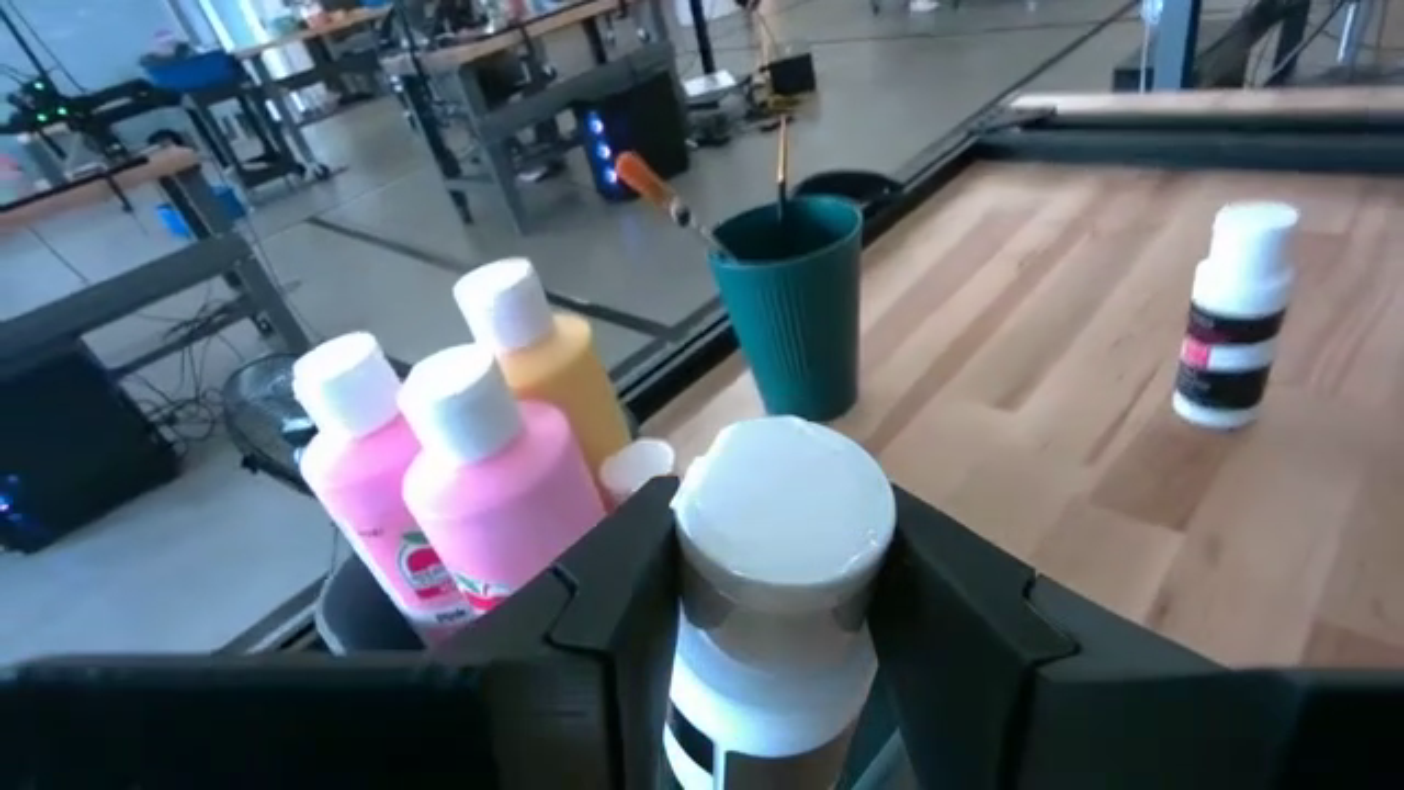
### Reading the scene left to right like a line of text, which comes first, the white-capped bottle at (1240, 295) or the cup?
The cup.

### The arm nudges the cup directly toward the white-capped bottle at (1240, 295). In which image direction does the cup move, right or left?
Right.

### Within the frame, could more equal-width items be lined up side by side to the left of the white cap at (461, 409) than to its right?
No.

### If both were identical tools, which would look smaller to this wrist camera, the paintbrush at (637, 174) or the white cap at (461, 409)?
The paintbrush.

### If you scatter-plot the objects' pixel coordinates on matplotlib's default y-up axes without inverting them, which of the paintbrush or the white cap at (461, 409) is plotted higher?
The white cap.

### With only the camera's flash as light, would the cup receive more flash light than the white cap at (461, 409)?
No.

